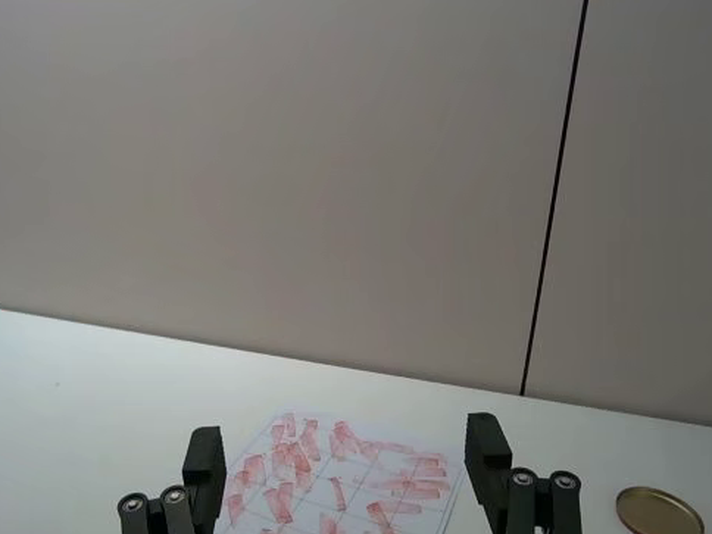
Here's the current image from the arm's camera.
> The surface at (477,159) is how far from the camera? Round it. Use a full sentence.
The distance from the camera to the surface at (477,159) is 23 inches.
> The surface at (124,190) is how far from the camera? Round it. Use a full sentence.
The distance from the camera to the surface at (124,190) is 28 inches.
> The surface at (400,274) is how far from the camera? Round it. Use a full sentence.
The distance from the camera to the surface at (400,274) is 26 inches.
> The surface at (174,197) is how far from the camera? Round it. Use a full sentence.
The distance from the camera to the surface at (174,197) is 27 inches.
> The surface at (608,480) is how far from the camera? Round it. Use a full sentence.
The distance from the camera to the surface at (608,480) is 21 inches.
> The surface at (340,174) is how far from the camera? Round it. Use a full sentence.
The distance from the camera to the surface at (340,174) is 25 inches.
